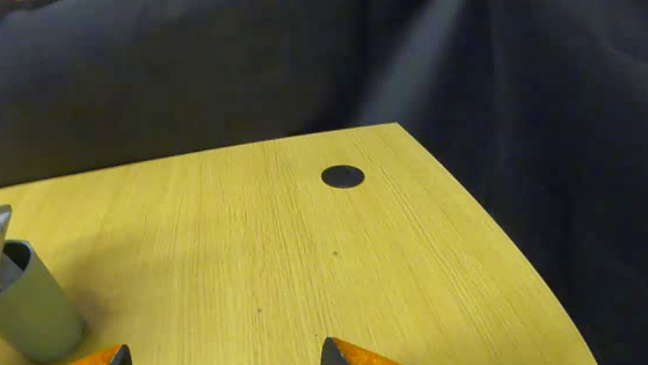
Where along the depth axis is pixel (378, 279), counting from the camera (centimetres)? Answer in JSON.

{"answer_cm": 29.6}

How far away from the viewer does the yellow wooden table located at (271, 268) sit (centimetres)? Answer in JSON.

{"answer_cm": 31.6}

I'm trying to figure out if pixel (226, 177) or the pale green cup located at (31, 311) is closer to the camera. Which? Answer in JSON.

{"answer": "pale green cup located at (31, 311)"}

